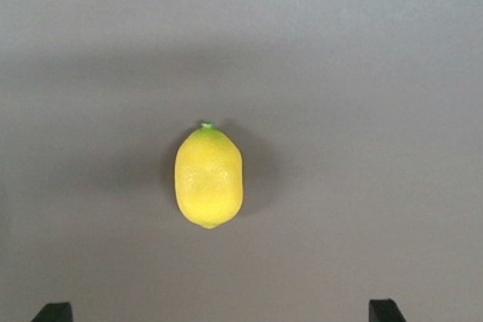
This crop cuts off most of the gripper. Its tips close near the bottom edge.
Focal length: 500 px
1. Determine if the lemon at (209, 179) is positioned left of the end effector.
Yes
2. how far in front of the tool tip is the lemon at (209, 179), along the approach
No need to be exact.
10 inches
